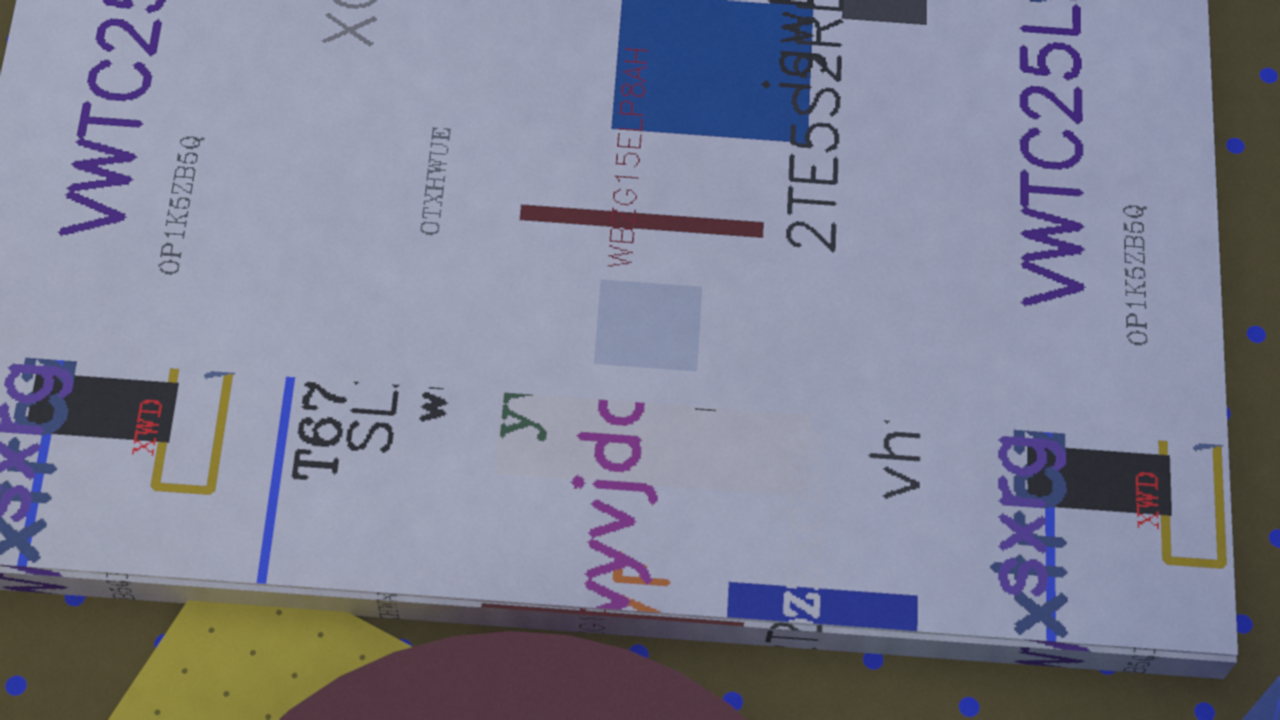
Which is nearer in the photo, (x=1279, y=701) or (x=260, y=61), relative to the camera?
(x=1279, y=701)

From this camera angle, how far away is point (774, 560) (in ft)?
1.333

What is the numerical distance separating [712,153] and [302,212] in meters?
0.075

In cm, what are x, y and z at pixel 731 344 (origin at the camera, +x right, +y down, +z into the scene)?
(1.6, -0.3, 42.4)

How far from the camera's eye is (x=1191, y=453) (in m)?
0.417

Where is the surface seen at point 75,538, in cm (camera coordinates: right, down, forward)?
(-9.4, 3.0, 40.4)

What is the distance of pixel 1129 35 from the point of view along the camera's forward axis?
45.5 centimetres

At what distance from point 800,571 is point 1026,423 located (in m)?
0.049

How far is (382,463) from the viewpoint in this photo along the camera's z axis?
16.20 inches

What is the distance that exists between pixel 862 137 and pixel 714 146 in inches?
1.08

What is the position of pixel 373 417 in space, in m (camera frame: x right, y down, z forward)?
(-0.046, 0.010, 0.415)

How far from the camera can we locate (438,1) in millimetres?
453

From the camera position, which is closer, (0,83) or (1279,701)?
(1279,701)

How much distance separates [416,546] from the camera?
15.95 inches

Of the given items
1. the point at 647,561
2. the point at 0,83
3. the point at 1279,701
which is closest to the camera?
the point at 1279,701

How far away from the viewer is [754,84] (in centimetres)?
44.7

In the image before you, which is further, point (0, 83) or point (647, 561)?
point (0, 83)

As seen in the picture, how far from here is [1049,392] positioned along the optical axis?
422 millimetres

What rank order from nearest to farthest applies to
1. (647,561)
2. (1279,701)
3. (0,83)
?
(1279,701)
(647,561)
(0,83)

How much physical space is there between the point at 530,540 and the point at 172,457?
6.3 centimetres

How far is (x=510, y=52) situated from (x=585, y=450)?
0.268 ft

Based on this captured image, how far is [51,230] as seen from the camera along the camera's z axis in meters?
0.429

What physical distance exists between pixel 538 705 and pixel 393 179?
0.108m
